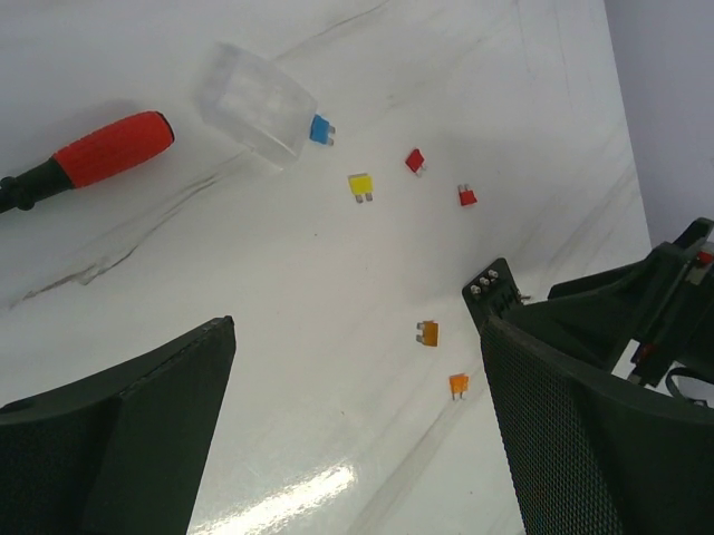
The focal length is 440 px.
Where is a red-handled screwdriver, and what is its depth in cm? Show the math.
Location: (132, 139)
Edge pixels: (73, 142), (91, 183)
Span in pixels = √((91 − 73)² + (183 − 142)²) = 45 px
Real span ≈ 2.1 cm
Depth = focal length × real span / span in pixels = 440 × 2.1 / 45 = 20.5 cm
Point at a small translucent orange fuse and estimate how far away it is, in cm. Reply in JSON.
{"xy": [457, 381], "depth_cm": 36.4}
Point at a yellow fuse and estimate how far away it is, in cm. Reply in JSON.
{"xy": [360, 183], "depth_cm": 32.9}
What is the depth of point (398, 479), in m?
0.315
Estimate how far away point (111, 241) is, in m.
0.226
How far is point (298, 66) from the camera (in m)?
0.309
